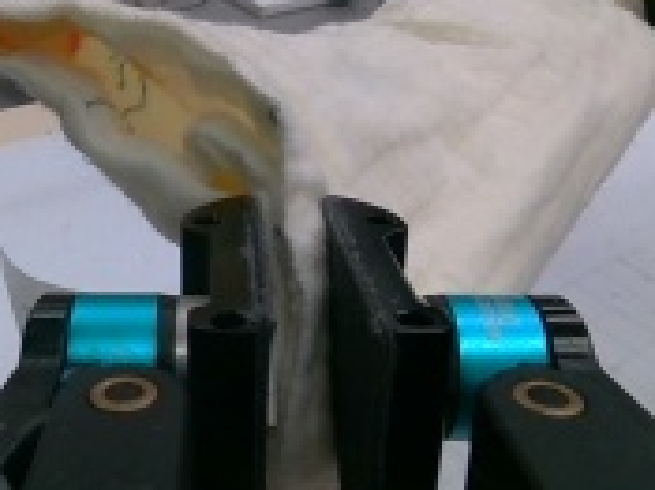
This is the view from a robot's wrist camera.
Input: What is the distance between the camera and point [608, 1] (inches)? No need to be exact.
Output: 11 inches
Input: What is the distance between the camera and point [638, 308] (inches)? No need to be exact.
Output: 17 inches
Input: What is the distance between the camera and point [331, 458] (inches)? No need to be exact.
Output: 4 inches
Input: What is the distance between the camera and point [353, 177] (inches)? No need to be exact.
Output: 6 inches
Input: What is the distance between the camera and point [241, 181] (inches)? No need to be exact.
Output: 5 inches
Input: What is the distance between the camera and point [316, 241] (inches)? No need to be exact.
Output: 4 inches
